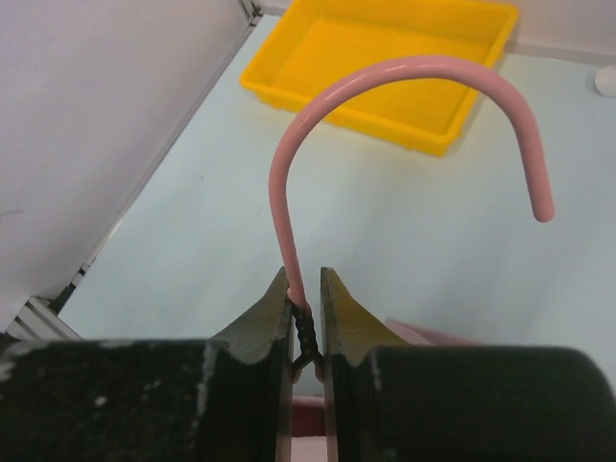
(1) How far do you reckon pixel (311, 24) is from pixel (105, 268) in inches? Number only.
Solution: 23.0
(2) is pixel (565, 107) behind pixel (216, 125) depth-wise
Solution: No.
(3) Estimate the distance from the camera to pixel (577, 31). I need it in inches. Number only.
Solution: 20.8
(4) Next, the distance between pixel (216, 125) and pixel (188, 24). I need it in inches. Number only.
Solution: 8.5
